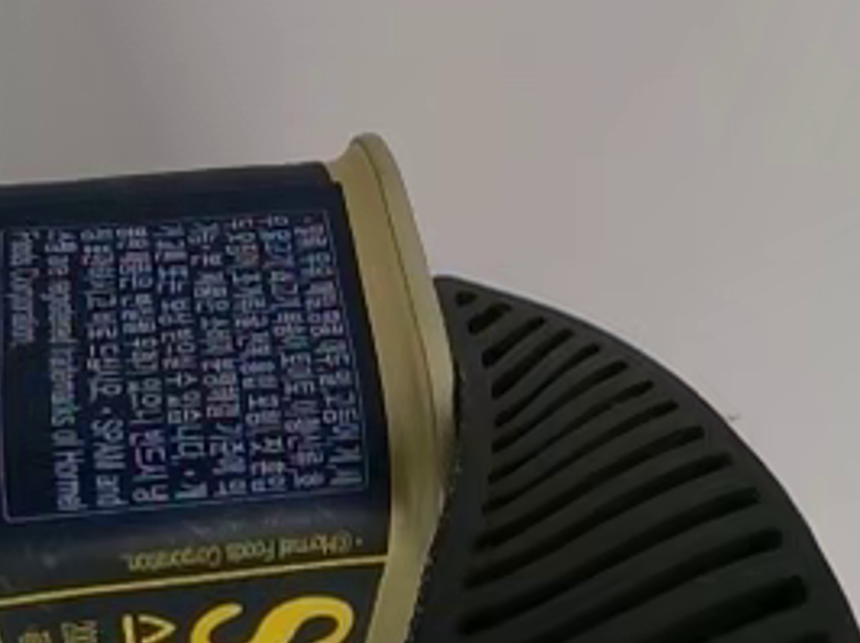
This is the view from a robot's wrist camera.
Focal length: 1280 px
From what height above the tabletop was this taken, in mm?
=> 215mm
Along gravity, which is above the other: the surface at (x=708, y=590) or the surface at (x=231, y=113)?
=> the surface at (x=708, y=590)
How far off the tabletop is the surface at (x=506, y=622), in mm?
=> 153mm
